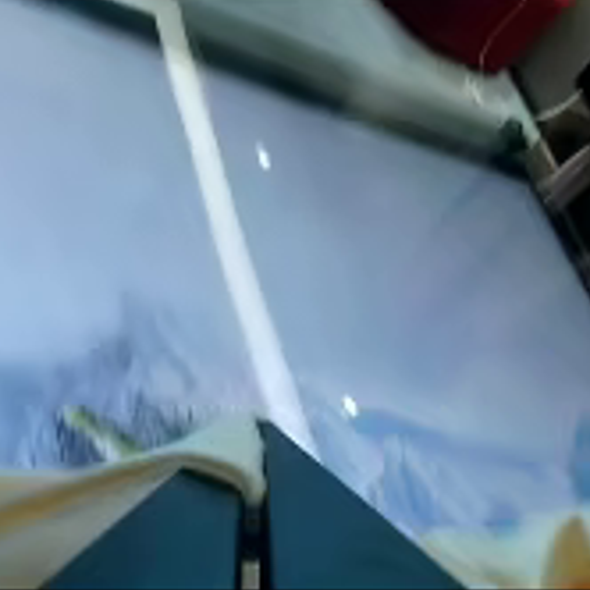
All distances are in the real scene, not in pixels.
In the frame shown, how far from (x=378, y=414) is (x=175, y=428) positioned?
0.734 ft

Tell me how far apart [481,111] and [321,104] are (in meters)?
0.336

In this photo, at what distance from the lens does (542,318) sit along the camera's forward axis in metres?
1.071

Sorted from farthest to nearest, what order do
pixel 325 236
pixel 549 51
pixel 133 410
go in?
pixel 549 51, pixel 325 236, pixel 133 410

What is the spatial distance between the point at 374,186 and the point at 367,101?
0.608 feet

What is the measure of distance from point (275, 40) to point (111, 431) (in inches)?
26.33

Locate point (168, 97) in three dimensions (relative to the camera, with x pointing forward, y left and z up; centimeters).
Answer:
(91.5, 13.6, 21.2)

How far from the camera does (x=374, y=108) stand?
1.178m

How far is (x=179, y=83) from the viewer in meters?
0.943

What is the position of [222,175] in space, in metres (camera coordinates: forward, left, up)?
(0.879, 0.075, 0.123)

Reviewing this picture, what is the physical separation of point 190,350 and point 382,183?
438 millimetres

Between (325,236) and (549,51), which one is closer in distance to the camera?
(325,236)

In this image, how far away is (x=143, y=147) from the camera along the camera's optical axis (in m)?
0.836

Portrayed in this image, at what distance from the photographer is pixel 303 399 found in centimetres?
76.2

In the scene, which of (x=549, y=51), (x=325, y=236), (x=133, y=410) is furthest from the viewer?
(x=549, y=51)

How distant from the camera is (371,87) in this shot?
1.206 meters

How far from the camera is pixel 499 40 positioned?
1.366 meters

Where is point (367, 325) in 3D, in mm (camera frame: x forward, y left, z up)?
(875, -74, -31)

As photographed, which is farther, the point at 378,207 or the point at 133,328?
the point at 378,207

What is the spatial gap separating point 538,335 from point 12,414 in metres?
0.663

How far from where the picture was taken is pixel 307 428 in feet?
2.437

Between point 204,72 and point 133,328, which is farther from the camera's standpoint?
point 204,72

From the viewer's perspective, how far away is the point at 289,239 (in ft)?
2.918
